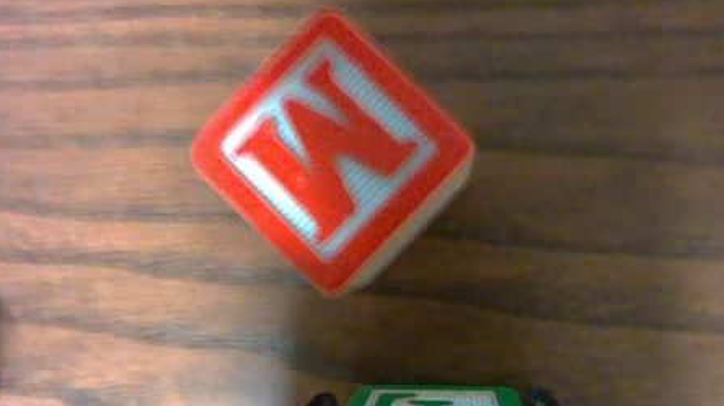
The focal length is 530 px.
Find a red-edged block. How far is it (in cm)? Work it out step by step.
Location: (331, 150)
Edge pixels: (260, 230), (408, 78)
Span in the image = √((408 - 260)² + (230 - 78)²) = 212 px
Actual span ≈ 3.0 cm
Depth = focal length × actual span / span in the image = 530 × 3.0 / 212 = 7.5 cm
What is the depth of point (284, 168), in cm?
7.4
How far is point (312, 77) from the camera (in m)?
0.07
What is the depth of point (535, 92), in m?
0.10
